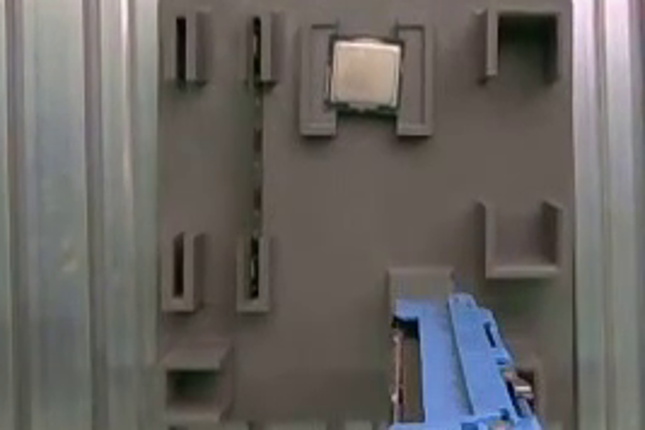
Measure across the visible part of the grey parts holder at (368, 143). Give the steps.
Physical size ≈ 20.1 cm
Opposite edges: (161, 205), (572, 208)
Size in the image = √((572 − 161)² + (208 − 205)²) = 411 px
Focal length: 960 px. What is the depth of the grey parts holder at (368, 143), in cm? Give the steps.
Distance from the camera = focal length × physical size ÷ size in the image = 960 × 20.1 ÷ 411 = 46.9 cm
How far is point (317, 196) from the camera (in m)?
0.472
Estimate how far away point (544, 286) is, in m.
0.477
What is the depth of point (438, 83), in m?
0.476
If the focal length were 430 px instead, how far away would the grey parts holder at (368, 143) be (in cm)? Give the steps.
Distance from the camera = focal length × physical size ÷ size in the image = 430 × 20.1 ÷ 411 = 21.0 cm
